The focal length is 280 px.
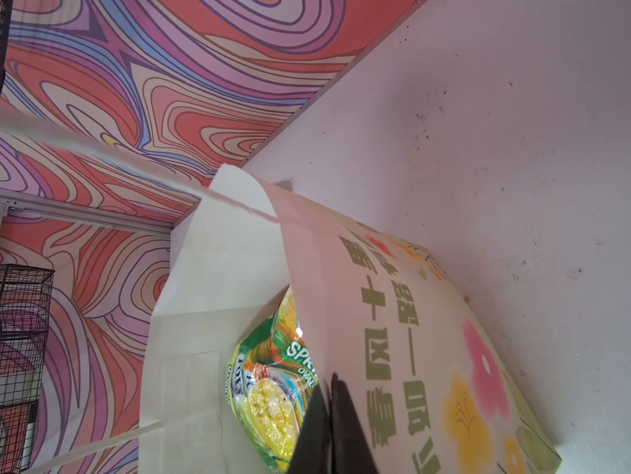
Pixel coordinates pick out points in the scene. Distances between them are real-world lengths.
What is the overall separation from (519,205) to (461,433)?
23.9cm

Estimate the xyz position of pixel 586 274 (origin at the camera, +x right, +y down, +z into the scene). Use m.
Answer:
(0.239, 0.031, 0.233)

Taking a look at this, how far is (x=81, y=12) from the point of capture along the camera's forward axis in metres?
0.40

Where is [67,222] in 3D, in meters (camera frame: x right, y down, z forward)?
(-0.671, -0.037, 0.774)

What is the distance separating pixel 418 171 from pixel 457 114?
76mm

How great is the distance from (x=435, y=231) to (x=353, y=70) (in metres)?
0.30

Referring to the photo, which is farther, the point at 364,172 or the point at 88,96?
the point at 88,96

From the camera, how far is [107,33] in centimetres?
42.5

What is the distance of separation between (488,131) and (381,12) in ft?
0.88

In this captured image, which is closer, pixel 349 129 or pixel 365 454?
pixel 365 454

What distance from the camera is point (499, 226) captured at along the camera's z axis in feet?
0.93

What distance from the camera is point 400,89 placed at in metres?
0.40

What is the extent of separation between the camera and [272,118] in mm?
596

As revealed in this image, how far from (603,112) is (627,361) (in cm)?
20.1

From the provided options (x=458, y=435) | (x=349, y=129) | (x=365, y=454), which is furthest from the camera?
(x=349, y=129)

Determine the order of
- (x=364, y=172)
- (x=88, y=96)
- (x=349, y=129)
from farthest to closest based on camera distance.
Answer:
(x=88, y=96), (x=349, y=129), (x=364, y=172)

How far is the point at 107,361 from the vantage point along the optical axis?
738 millimetres

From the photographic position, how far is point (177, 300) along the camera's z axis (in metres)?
0.20

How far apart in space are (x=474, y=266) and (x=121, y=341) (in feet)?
2.90

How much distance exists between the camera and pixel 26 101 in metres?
0.51

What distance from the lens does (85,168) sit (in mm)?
669

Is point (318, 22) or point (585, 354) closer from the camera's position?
point (585, 354)

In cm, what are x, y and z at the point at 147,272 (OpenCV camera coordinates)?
(-52.0, 10.3, 87.8)
